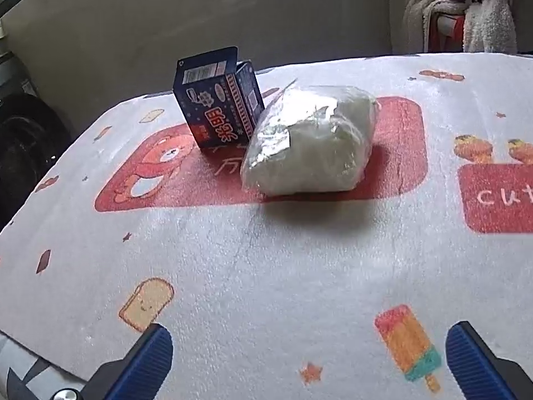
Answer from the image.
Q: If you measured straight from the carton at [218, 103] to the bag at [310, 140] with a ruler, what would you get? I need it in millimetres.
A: 152
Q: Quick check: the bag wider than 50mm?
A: Yes.
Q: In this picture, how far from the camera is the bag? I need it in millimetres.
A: 235
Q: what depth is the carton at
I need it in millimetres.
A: 331
